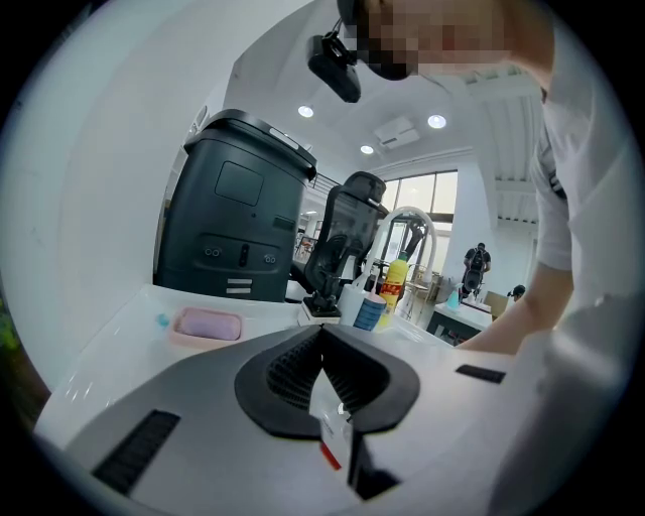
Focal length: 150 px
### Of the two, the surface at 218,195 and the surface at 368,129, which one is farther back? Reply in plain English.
Looks like the surface at 368,129.

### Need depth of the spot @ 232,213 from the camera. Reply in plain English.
Close to 0.46 m.

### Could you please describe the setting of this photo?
It is a bright indoor room with white walls and ceiling lights.

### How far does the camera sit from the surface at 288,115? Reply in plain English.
About 4.01 m.

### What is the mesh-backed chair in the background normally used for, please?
Sitting on

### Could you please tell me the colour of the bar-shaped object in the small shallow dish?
Pinkish purple

